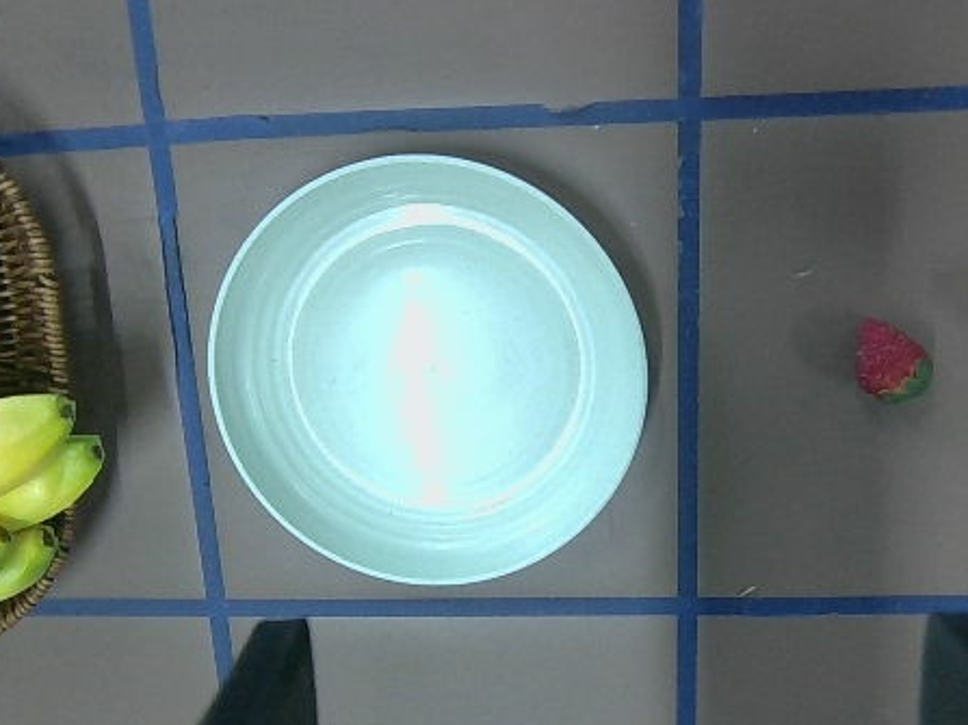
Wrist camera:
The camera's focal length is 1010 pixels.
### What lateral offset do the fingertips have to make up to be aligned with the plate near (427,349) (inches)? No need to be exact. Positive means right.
-3

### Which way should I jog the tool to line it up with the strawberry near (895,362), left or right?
right

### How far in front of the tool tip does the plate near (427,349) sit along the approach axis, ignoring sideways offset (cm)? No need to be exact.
31

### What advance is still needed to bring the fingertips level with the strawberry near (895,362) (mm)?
282

